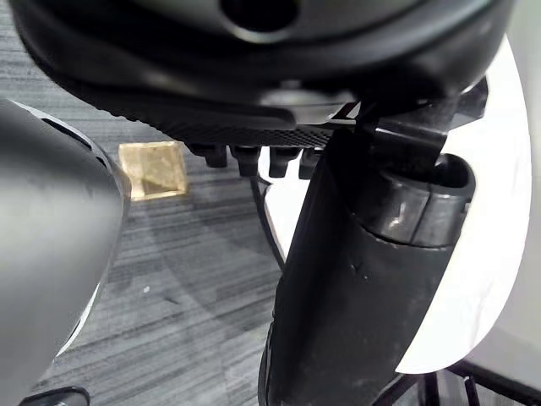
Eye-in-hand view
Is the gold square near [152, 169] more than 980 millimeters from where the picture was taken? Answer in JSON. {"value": false}
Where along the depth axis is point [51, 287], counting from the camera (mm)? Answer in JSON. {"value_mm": 121}
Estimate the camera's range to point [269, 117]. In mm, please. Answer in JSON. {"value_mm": 60}
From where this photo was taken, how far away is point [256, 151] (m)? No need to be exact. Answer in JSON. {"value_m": 0.12}
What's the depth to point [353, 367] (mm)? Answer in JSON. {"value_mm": 70}
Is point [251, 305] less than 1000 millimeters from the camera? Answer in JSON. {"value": true}
